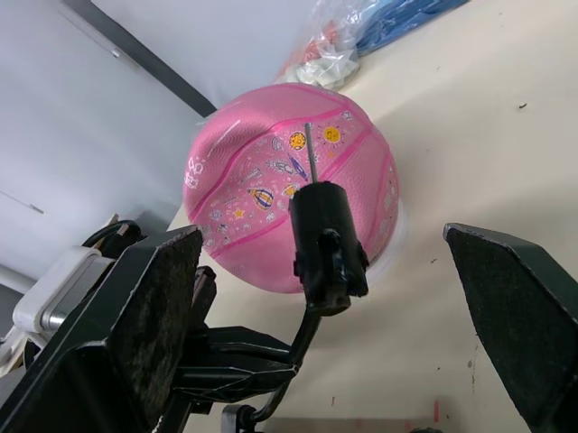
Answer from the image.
Estimate how far from the lens pixel (348, 394) is. Reply in plain English.
I'd say 235 millimetres.
pixel (195, 83) further than 2000 millimetres from cam
Reply YES or NO.
NO
Give me the range from the camera to pixel (367, 30). Reply in plain English.
Somewhere near 554 millimetres.
